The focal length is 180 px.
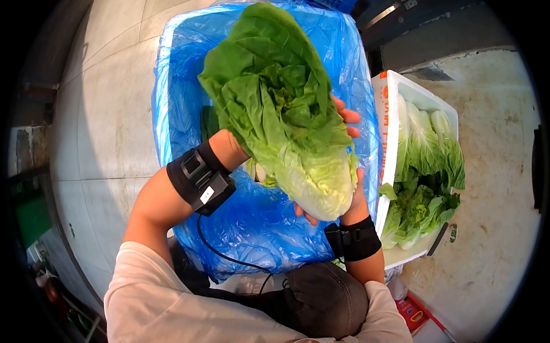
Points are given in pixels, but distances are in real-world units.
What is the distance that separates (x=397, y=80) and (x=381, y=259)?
0.43 meters

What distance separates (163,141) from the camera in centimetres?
26.1

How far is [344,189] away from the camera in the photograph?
0.23m

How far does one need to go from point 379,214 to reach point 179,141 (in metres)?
0.49

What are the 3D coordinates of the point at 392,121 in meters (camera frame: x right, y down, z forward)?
(0.273, -0.115, 0.343)

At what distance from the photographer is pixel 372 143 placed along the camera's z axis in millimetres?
326

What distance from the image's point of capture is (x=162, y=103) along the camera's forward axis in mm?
246

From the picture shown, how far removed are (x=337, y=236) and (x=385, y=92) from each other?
14.02 inches

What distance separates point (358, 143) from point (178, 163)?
12.96 inches

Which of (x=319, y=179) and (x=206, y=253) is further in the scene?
(x=206, y=253)

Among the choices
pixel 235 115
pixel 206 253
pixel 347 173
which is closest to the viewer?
pixel 235 115

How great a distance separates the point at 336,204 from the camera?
22.2 centimetres

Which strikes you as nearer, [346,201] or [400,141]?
[346,201]

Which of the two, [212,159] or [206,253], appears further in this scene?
[206,253]

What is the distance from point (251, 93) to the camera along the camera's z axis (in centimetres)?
14.1

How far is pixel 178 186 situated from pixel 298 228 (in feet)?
0.83

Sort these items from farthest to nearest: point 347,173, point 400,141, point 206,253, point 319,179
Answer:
point 400,141, point 206,253, point 347,173, point 319,179

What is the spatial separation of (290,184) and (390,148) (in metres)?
0.30

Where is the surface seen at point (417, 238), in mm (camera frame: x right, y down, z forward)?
(481, 239, 428)

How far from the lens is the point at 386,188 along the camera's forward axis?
1.177 ft

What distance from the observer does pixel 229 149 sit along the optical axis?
23.9cm

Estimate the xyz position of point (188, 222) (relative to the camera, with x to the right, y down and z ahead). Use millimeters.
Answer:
(-172, 102, 298)

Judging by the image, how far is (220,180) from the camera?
22.1 cm
